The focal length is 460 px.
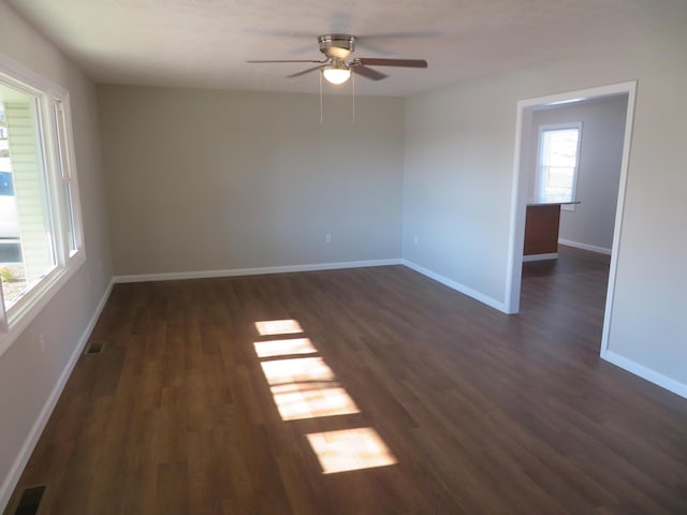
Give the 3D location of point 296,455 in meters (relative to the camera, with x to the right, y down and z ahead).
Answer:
(-0.26, 1.09, 2.55)

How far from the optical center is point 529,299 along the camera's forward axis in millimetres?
5363

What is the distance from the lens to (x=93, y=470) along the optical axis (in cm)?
240

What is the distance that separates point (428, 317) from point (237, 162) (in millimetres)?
3280

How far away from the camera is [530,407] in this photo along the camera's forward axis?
304 centimetres

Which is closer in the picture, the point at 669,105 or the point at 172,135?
the point at 669,105

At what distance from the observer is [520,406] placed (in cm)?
306

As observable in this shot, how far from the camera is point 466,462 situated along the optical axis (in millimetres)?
2482

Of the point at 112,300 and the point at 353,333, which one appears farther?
the point at 112,300

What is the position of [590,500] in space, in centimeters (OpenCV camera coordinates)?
(118, 116, 220)

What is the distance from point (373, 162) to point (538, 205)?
2.64 meters

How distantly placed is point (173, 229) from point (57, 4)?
369 centimetres

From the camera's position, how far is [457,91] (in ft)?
17.9

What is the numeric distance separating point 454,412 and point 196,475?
5.24ft

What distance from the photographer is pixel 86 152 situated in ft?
15.4

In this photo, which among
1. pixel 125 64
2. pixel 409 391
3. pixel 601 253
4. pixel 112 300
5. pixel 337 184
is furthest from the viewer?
pixel 601 253

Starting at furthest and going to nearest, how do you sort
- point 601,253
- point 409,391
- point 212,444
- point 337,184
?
point 601,253 → point 337,184 → point 409,391 → point 212,444

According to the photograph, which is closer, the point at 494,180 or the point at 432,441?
the point at 432,441

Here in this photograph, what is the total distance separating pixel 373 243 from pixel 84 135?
399 centimetres

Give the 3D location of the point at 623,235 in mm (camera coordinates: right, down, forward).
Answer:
(2117, -167, 3496)

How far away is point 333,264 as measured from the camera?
6.88 meters

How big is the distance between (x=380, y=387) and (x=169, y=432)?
1421 millimetres

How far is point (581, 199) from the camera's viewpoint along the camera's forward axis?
27.3ft
